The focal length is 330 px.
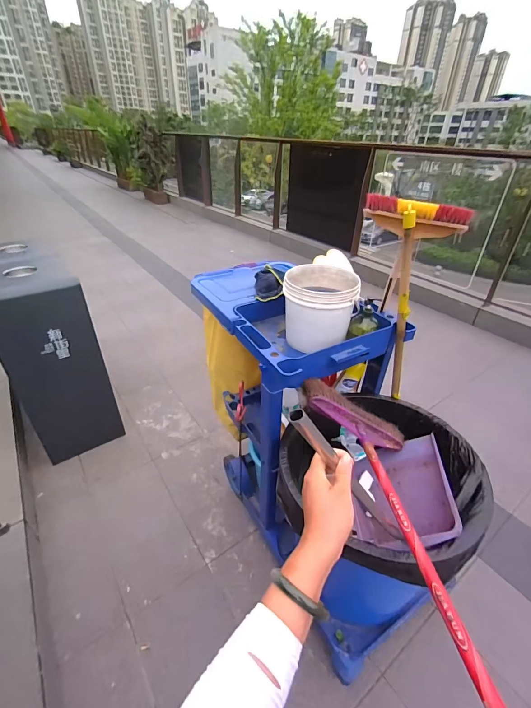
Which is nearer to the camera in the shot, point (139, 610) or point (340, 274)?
point (340, 274)

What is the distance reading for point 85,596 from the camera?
1.212 metres

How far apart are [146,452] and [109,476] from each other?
0.646 ft

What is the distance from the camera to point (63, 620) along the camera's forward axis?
3.723 ft

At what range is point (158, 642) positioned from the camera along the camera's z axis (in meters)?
1.093

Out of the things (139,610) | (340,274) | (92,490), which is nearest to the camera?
(340,274)

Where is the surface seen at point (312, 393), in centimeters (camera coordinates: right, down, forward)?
(11.8, 10.0, 83.6)

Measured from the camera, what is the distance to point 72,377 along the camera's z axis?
1.473m

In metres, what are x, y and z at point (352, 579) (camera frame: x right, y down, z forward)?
(0.287, 0.744, 1.089)

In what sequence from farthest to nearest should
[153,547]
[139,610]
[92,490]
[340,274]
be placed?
1. [92,490]
2. [153,547]
3. [139,610]
4. [340,274]

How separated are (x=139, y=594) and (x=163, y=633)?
0.165 metres

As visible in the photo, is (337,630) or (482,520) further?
(337,630)

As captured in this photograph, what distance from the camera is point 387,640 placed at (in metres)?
1.026

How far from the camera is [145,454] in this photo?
5.648ft

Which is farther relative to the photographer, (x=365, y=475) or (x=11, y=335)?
(x=11, y=335)

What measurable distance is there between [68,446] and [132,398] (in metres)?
0.476

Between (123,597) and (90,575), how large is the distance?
17.7 cm

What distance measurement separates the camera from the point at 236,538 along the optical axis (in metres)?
1.381

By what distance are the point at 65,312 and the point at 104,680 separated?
1.270m

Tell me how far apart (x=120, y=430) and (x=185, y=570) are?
30.66 inches

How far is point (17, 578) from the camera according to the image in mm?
1085

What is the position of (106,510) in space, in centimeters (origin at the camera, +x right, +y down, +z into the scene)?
(-72.3, 71.3, 149.7)

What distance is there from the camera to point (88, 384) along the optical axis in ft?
5.005
